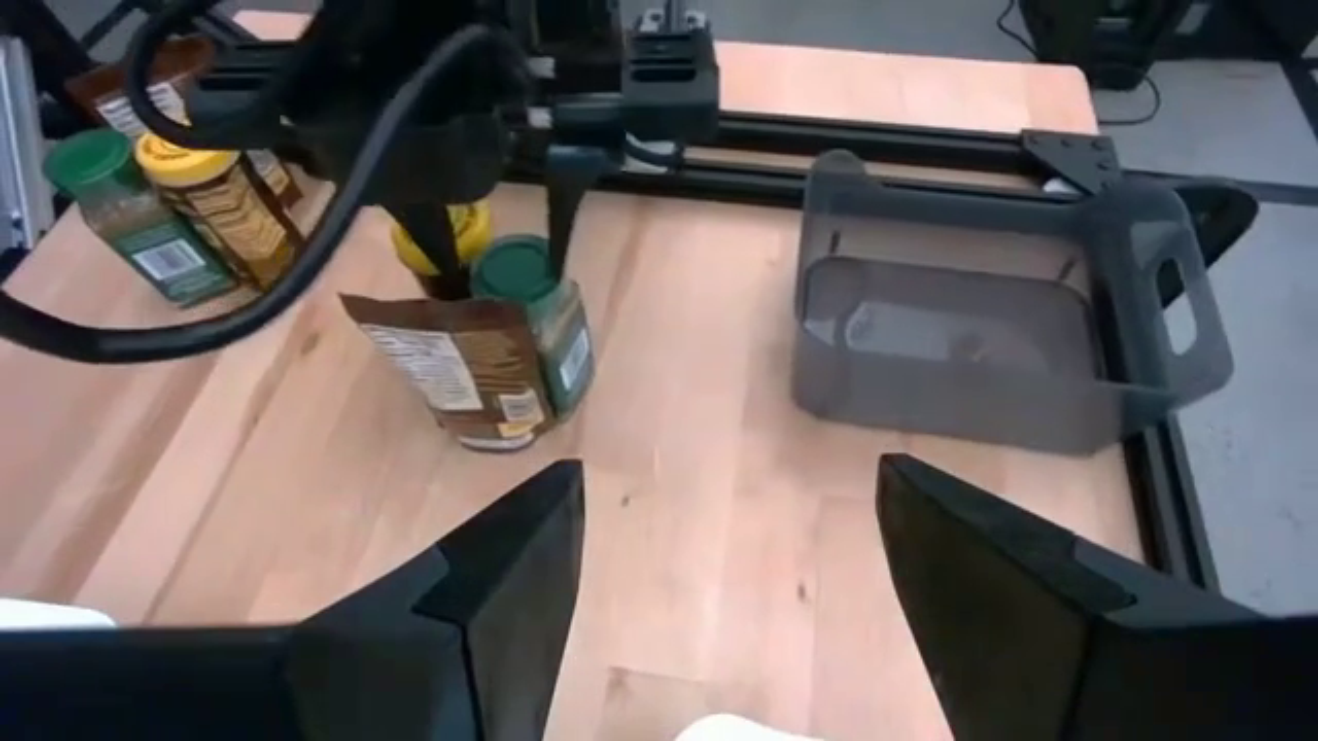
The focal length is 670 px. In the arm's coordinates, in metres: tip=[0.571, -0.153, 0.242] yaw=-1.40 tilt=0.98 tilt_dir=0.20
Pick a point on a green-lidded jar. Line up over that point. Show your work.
Green-lidded jar: at (89, 167)
Going straight down, the gripper lands at: (705, 714)
Gap right in the image ≈ -0.324 m
Gap up in the image ≈ 0.244 m
Image right, in the arm's axes = (cos(yaw), sin(yaw)) = (cos(-1.40), sin(-1.40)) = (0.170, -0.985)
Image up, in the arm's axes = (-sin(yaw), cos(yaw)) = (0.985, 0.170)
Move = gap right * image right + gap up * image up = -0.324 * (0.170, -0.985) + 0.244 * (0.985, 0.170) = (0.185, 0.361) m
Goal = tip + move = (0.571, -0.153) + (0.185, 0.361) = (0.756, 0.208) m
Length of the move = sqrt(0.185^2 + 0.361^2) = 0.406 m
Lined up already (within 0.02 m)? 0.406 >= 0.02, so no
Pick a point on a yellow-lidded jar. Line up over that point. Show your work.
Yellow-lidded jar: at (213, 186)
Going straight down, the gripper lands at: (705, 714)
Gap right in the image ≈ -0.267 m
Gap up in the image ≈ 0.246 m
Image right, in the arm's axes = (cos(yaw), sin(yaw)) = (cos(-1.40), sin(-1.40)) = (0.170, -0.985)
Image up, in the arm's axes = (-sin(yaw), cos(yaw)) = (0.985, 0.170)
Move = gap right * image right + gap up * image up = -0.267 * (0.170, -0.985) + 0.246 * (0.985, 0.170) = (0.197, 0.305) m
Goal = tip + move = (0.571, -0.153) + (0.197, 0.305) = (0.768, 0.152) m
Length of the move = sqrt(0.197^2 + 0.305^2) = 0.363 m
Lined up already (within 0.02 m)? 0.363 >= 0.02, so no
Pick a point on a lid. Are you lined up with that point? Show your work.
Lid: at (176, 165)
Going straight down, the gripper lands at: (705, 714)
Gap right in the image ≈ -0.277 m
Gap up in the image ≈ 0.244 m
Image right, in the arm's axes = (cos(yaw), sin(yaw)) = (cos(-1.40), sin(-1.40)) = (0.170, -0.985)
Image up, in the arm's axes = (-sin(yaw), cos(yaw)) = (0.985, 0.170)
Move = gap right * image right + gap up * image up = -0.277 * (0.170, -0.985) + 0.244 * (0.985, 0.170) = (0.193, 0.314) m
Goal = tip + move = (0.571, -0.153) + (0.193, 0.314) = (0.764, 0.161) m
Length of the move = sqrt(0.193^2 + 0.314^2) = 0.369 m
Lined up (within 0.02 m)? 0.369 >= 0.02, so no
